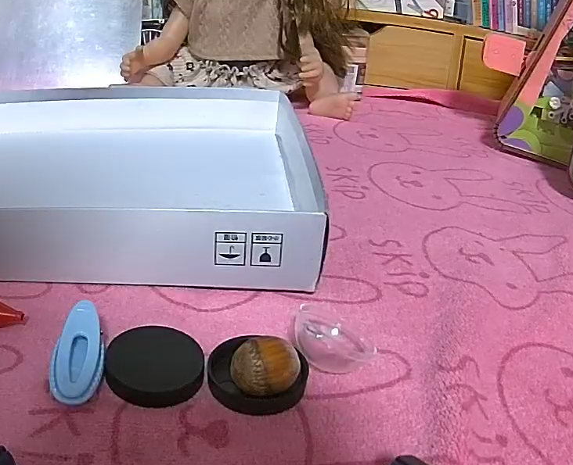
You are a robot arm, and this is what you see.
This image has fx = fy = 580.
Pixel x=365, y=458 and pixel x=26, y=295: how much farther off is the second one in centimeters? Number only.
5.5
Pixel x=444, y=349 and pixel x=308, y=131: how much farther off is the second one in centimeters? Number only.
24.9
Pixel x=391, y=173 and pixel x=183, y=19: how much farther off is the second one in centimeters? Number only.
13.5
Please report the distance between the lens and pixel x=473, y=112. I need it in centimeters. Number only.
60.9
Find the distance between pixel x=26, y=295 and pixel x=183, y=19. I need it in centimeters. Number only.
38.7
